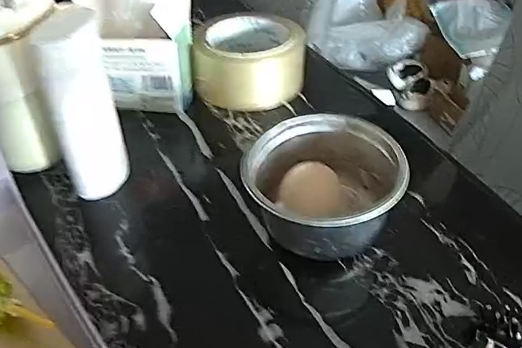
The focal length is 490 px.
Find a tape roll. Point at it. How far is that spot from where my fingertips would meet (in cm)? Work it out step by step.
Where the fingertips would meet: at (322, 340), depth ≈ 13.1 cm
Tape roll: at (247, 60), depth ≈ 38.4 cm
Ahead = object depth - fingertip depth = 38.4 - 13.1 = 25.3 cm
Right of the fingertips ≈ -6.1 cm
Down from the fingertips ≈ -16.0 cm
Total distance = √(ahead² + right² + down²) = √(25.3² + (-6.1)² + (-16.0)²) = 30.5 cm
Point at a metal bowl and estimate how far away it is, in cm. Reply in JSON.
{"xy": [367, 157], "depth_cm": 31.6}
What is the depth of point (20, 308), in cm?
20.6
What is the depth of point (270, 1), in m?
0.584
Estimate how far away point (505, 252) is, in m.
0.324
